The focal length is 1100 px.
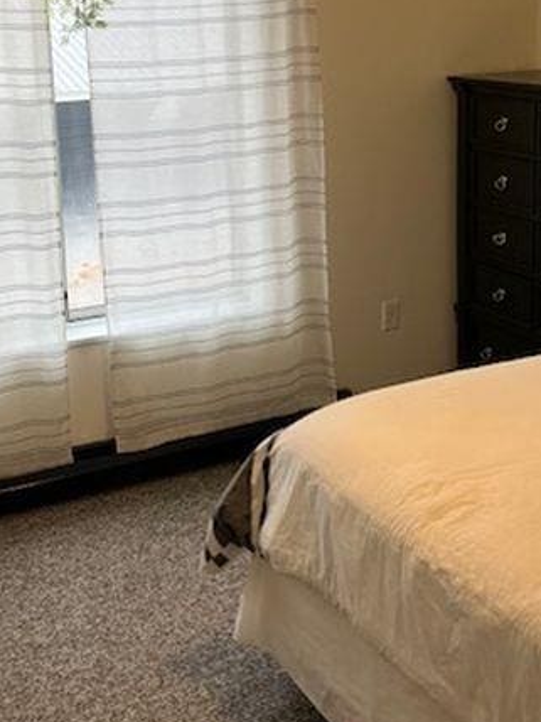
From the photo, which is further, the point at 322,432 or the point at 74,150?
the point at 74,150

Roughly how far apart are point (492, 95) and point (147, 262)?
145cm

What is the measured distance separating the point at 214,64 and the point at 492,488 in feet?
7.02

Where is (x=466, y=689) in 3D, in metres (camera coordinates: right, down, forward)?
(0.33, 0.55, 1.95)

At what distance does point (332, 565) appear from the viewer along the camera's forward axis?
2331mm

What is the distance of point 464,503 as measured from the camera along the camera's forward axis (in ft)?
7.03

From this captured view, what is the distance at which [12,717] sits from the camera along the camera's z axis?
110 inches

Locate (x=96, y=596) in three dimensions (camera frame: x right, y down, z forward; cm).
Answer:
(-51, 68, 334)

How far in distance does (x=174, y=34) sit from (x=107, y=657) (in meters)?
2.01

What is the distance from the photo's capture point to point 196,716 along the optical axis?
277cm

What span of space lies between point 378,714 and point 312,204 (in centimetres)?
220

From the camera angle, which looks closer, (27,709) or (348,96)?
(27,709)

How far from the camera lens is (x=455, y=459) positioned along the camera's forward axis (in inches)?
90.7

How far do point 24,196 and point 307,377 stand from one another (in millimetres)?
1311

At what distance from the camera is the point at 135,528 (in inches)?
147

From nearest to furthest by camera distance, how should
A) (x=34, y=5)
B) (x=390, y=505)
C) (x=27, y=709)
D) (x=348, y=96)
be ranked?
(x=390, y=505) < (x=27, y=709) < (x=34, y=5) < (x=348, y=96)

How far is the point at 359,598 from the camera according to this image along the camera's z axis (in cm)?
224

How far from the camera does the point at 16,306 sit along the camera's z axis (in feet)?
12.1

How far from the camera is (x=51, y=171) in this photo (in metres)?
3.64

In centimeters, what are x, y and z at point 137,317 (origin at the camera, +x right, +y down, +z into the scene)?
(-47, -16, 393)

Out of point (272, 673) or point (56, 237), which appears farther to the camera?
point (56, 237)

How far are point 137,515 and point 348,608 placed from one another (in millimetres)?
1675

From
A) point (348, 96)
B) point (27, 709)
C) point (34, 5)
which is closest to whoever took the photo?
point (27, 709)
